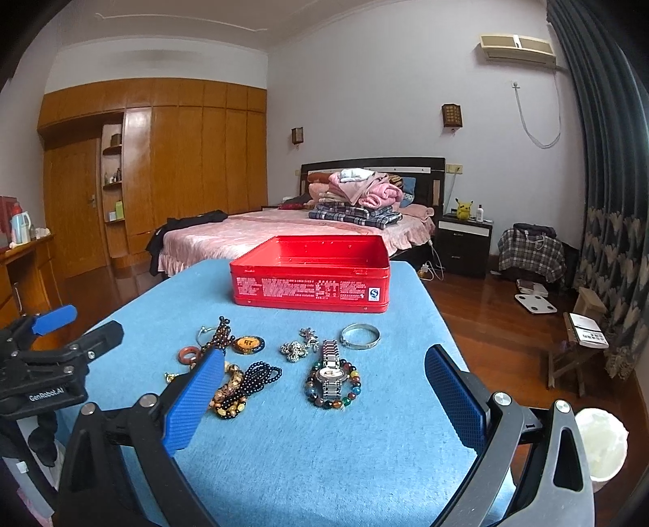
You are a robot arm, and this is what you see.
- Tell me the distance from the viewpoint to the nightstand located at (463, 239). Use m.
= 1.79
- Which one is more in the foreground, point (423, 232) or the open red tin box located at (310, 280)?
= open red tin box located at (310, 280)
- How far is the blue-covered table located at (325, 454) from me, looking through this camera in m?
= 0.14
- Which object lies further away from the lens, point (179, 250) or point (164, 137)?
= point (164, 137)
